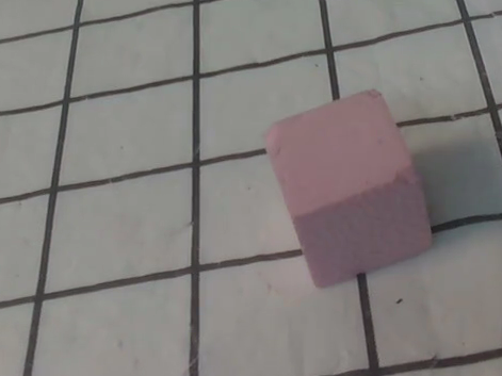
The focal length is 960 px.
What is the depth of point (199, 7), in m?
0.369
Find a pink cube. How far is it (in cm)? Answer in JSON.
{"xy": [337, 147], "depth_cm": 26.0}
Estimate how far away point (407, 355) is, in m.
0.252
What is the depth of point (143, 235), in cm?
29.8
